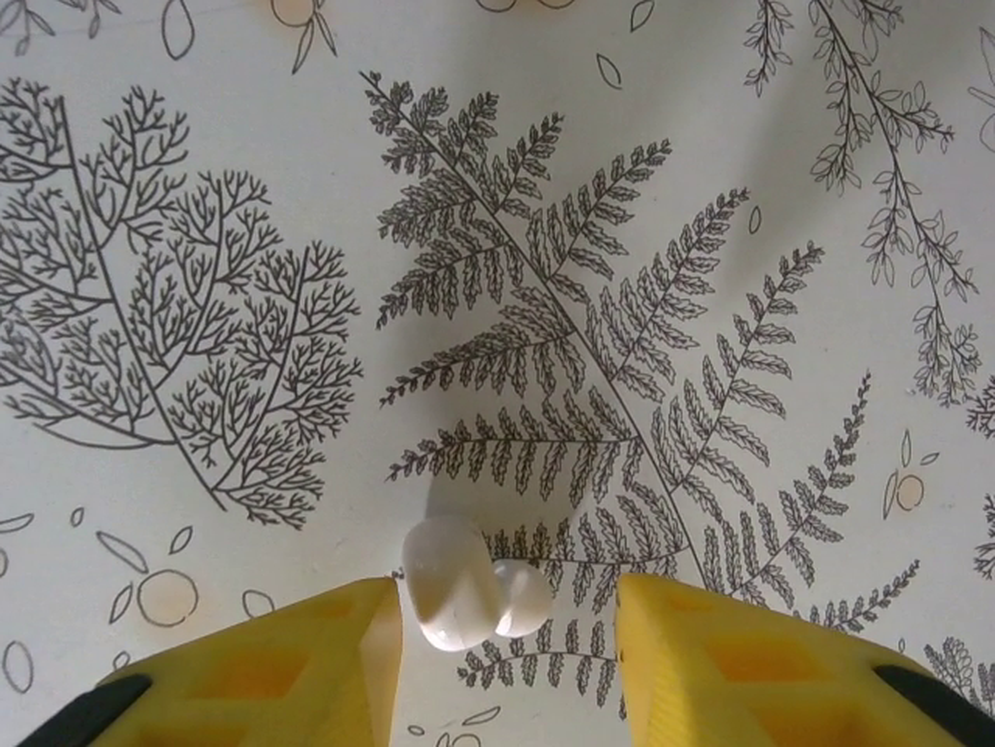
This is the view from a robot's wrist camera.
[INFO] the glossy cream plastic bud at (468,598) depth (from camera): 10 centimetres
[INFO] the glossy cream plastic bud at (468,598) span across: 2 centimetres
